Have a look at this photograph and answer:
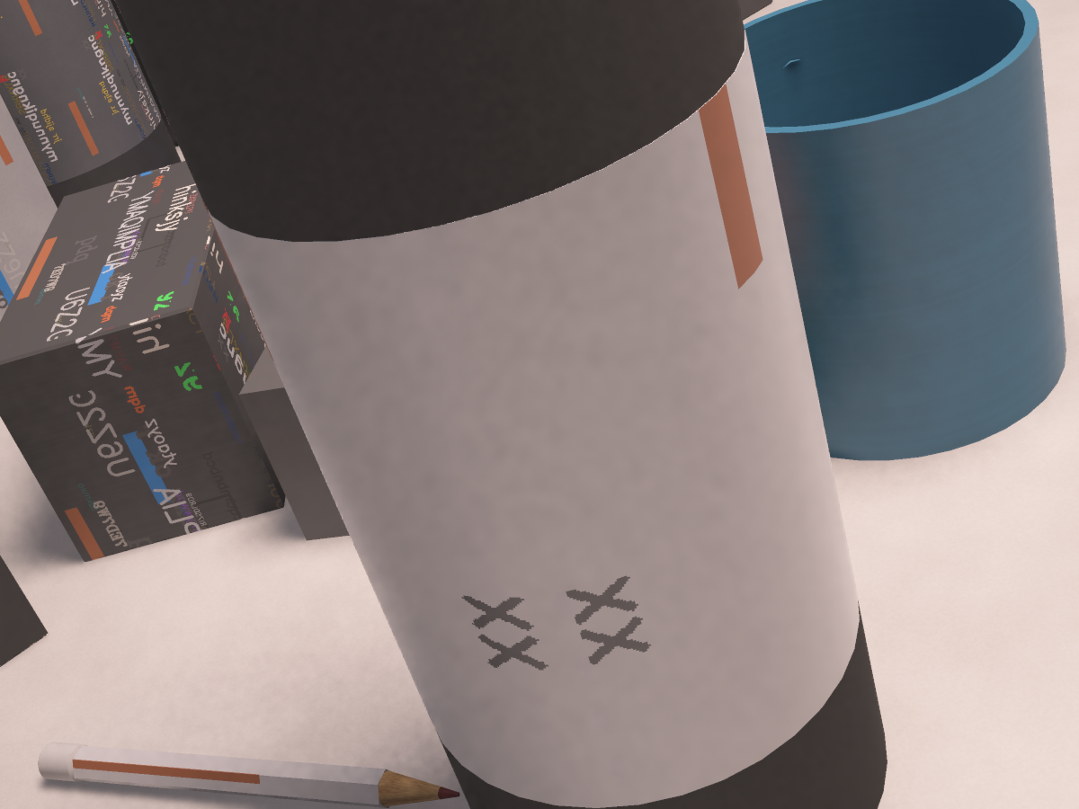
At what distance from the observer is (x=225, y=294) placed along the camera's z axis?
0.429 m

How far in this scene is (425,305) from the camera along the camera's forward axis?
0.635 ft

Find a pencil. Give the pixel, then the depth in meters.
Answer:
(236, 776), 0.327 meters

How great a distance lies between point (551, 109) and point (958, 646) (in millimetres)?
182

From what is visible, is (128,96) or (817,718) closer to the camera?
(817,718)

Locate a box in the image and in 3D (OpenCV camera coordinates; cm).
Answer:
[135,369], at (-11.4, -1.0, 40.0)

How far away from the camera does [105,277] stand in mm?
426

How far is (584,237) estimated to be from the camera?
0.191 metres

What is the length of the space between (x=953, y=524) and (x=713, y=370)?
0.513 ft

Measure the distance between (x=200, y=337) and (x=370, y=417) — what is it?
0.200 meters

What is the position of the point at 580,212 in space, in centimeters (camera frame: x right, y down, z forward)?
(0.5, -2.6, 18.9)

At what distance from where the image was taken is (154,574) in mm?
419

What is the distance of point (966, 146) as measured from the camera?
32.5 centimetres

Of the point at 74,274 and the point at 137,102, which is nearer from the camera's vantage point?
the point at 74,274

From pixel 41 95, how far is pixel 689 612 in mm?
469

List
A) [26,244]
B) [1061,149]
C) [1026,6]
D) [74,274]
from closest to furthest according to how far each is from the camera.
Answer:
[1026,6], [74,274], [1061,149], [26,244]

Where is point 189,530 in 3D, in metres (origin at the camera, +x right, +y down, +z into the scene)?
(-0.106, 0.038, 0.431)

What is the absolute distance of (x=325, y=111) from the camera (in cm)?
18.0

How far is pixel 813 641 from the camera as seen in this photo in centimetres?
24.7
